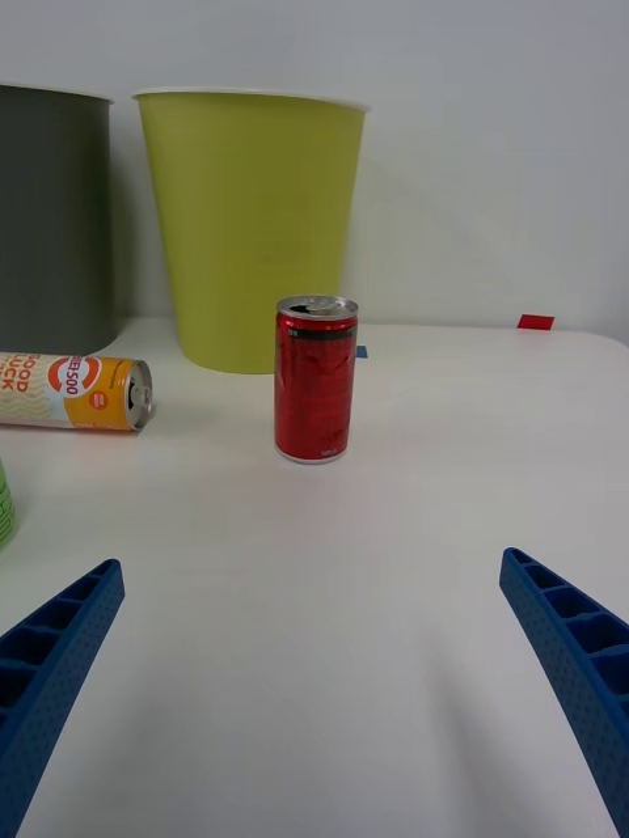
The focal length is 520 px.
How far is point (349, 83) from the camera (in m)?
0.526
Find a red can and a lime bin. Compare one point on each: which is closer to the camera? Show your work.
Red can: pixel (315, 380), depth: about 32.1 cm
Lime bin: pixel (249, 221), depth: about 42.2 cm
Comparison: 32.1 < 42.2
Answer: red can
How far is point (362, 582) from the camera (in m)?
0.263
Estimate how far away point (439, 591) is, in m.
0.258
